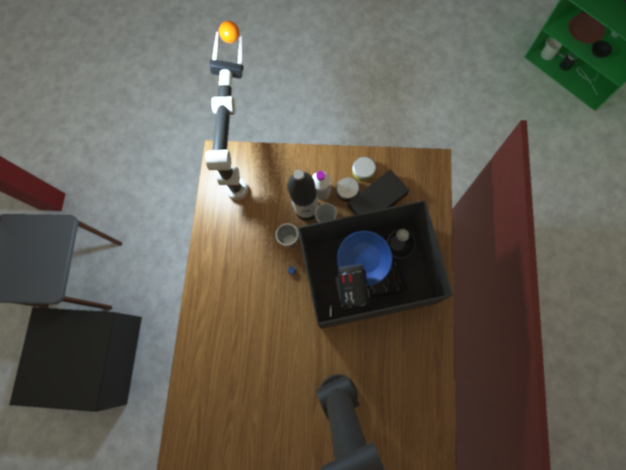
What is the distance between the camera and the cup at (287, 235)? approx. 1.49 m
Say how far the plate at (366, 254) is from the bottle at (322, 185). approx. 0.30 m
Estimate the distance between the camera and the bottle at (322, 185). approx. 1.41 m
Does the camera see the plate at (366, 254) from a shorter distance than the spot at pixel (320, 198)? yes
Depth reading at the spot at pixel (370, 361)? approx. 1.35 m
